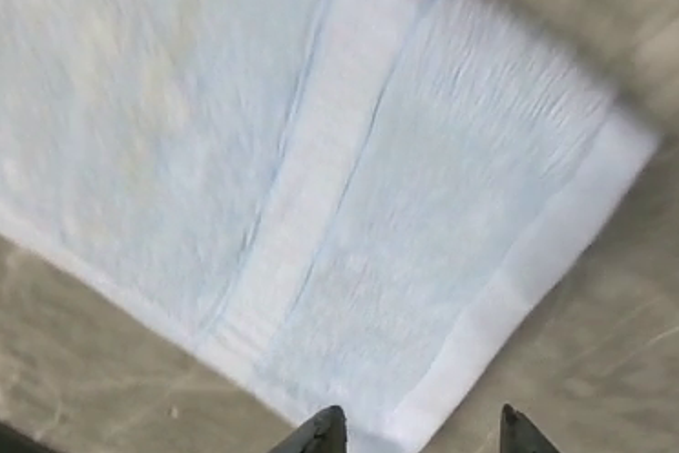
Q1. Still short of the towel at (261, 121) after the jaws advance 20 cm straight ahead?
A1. no

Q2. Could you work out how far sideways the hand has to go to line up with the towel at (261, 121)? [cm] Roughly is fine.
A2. left: 5 cm

